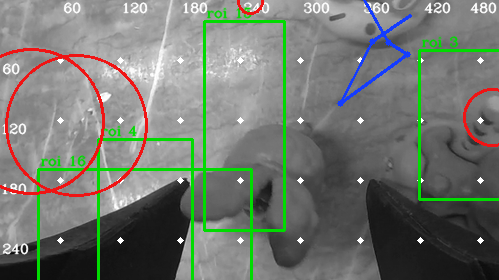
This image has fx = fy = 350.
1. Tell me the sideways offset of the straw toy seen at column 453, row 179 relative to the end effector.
70 millimeters right
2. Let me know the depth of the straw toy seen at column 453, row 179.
138 millimeters
